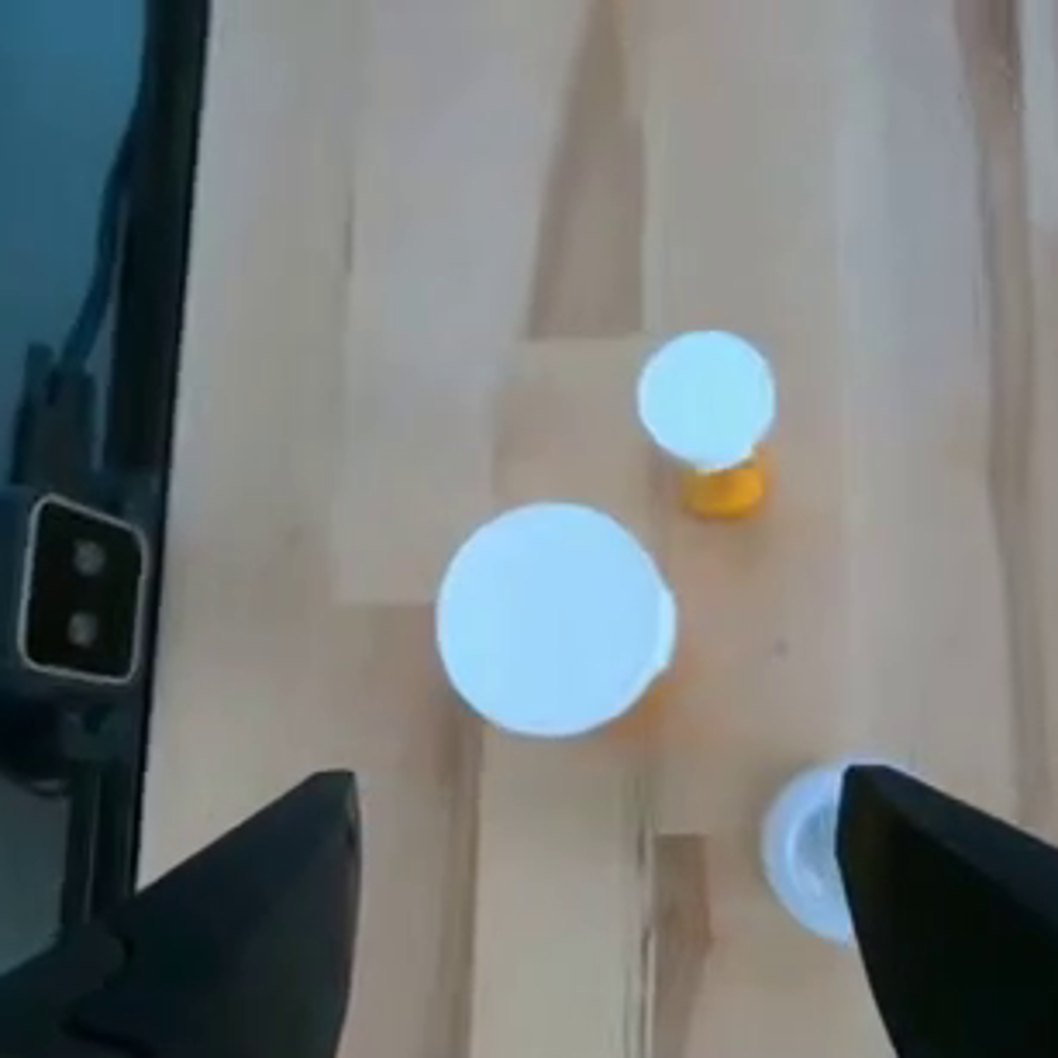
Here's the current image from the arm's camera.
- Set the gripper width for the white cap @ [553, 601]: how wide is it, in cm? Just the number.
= 4.3
